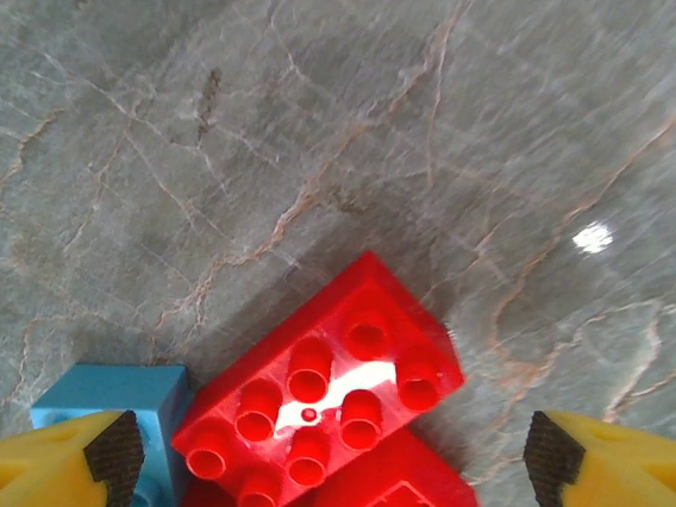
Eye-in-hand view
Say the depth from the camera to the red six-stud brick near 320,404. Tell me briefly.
I'd estimate 0.103 m.
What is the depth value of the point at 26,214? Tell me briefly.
The camera is 0.112 m from the point at 26,214.
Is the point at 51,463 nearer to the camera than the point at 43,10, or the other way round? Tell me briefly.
The point at 51,463, by the look of it.
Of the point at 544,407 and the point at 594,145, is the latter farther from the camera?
No
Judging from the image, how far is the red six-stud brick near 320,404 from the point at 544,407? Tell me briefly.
Best guess: 0.061 m.
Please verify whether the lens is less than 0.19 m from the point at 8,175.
Yes
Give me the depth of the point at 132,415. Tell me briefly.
It's roughly 0.089 m from the lens.
